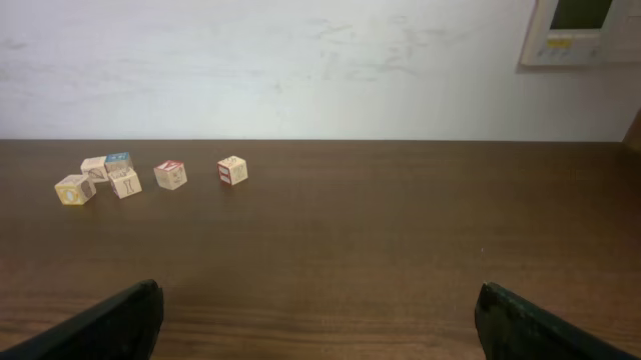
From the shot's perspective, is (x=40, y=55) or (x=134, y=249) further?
(x=40, y=55)

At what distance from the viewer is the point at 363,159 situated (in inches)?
21.80

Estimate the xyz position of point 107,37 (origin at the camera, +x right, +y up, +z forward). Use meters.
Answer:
(-0.357, 0.241, 0.547)

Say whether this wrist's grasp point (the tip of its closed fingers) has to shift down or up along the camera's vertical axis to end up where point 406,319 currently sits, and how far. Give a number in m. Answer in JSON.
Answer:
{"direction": "down", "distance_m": 0.088}

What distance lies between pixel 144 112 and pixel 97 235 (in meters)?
0.309

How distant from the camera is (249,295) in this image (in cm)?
30.5

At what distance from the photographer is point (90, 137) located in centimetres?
64.5

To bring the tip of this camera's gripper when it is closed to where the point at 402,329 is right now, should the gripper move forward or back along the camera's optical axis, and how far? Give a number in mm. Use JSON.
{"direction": "forward", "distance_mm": 178}

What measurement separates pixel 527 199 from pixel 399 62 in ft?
0.960

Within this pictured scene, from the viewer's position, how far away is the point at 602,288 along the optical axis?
30.8 centimetres

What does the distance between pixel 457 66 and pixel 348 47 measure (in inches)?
7.46

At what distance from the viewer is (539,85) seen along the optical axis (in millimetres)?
561

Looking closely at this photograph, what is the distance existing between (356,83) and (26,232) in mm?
514

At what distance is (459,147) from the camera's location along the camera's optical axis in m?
0.596

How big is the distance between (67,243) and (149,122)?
316 mm

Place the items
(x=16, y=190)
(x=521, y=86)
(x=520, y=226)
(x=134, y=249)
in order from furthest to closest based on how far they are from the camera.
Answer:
(x=521, y=86) > (x=16, y=190) > (x=520, y=226) > (x=134, y=249)

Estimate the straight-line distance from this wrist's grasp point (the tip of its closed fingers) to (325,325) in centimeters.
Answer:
20.4

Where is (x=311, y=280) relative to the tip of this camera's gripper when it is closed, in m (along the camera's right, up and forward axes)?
(-0.005, -0.066, 0.226)

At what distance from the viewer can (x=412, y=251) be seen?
1.168ft

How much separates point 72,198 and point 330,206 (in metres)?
0.346

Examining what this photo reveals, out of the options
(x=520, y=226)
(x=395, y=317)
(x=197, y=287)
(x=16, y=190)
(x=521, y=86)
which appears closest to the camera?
(x=395, y=317)

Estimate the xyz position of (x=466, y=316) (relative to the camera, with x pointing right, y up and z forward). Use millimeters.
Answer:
(130, -121, 283)

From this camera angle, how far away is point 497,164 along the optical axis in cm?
53.5

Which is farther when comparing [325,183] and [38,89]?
[38,89]

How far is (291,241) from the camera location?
0.373m

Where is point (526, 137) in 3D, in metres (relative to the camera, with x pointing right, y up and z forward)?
(0.397, 0.079, 0.613)

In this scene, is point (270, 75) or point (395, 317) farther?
point (270, 75)
